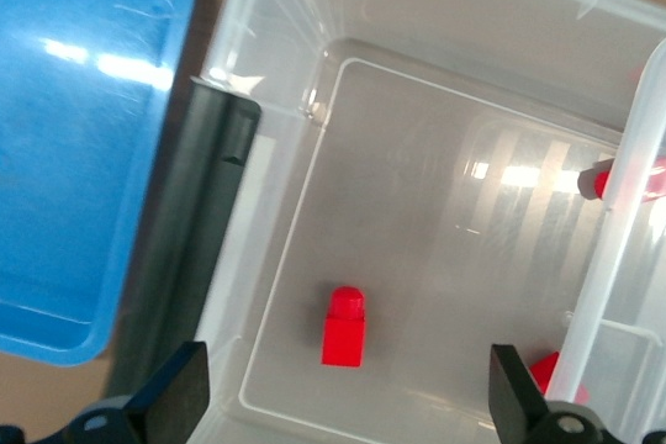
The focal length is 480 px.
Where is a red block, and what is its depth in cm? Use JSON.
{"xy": [345, 321], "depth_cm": 36.2}
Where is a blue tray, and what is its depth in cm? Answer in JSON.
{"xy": [85, 6], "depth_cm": 37.6}
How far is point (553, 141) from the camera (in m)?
0.390
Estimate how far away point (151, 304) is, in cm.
21.7
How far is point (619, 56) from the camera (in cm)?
26.0
